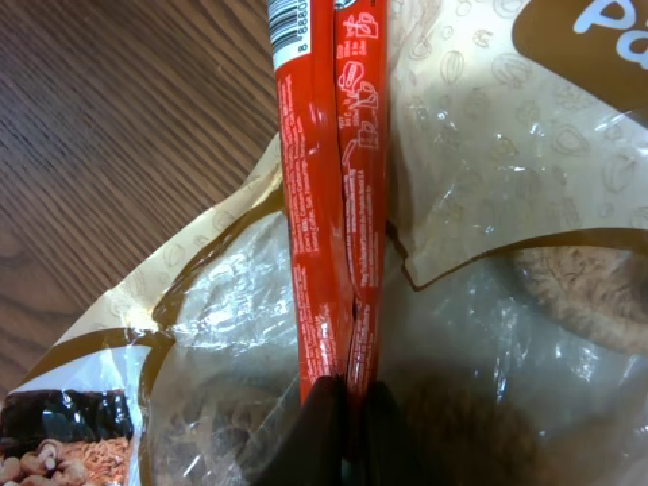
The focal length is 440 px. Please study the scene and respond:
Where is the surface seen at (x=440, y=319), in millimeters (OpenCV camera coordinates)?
(30, 19, 108)

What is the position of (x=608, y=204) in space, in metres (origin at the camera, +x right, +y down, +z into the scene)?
(0.068, -0.009, 0.099)

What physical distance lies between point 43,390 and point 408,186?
4.19 inches

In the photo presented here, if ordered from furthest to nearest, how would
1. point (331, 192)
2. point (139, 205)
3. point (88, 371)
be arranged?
point (139, 205) > point (88, 371) > point (331, 192)

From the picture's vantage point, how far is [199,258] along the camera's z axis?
4.62 inches

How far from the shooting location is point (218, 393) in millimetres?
114

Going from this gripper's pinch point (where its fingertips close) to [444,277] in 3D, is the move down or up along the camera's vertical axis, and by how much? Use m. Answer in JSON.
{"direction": "up", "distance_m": 0.026}

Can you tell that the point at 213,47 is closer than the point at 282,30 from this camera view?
No

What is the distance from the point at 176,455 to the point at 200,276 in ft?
0.150

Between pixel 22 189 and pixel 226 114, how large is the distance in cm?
8.2

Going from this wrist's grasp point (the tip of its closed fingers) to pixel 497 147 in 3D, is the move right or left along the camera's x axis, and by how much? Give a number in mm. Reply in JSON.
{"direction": "right", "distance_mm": 35}

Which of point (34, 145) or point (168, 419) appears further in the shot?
point (34, 145)

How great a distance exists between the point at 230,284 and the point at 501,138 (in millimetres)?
78

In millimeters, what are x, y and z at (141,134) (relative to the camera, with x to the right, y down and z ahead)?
(-57, -34, 140)

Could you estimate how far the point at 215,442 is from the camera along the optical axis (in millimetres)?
112

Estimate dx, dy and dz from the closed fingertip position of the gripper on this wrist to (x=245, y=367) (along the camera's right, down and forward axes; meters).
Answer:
(-0.027, -0.003, 0.019)

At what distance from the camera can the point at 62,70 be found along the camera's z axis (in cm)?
15.0

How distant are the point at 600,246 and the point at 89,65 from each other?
0.524ft

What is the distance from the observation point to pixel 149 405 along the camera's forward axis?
0.118m

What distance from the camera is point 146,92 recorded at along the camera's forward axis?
0.456 ft

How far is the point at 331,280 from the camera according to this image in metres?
0.093

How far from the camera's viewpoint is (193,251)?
117mm

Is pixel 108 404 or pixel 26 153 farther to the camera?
pixel 26 153

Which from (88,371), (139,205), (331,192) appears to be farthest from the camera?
(139,205)

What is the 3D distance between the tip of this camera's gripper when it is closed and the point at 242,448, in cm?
3.6

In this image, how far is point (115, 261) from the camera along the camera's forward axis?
0.145 metres
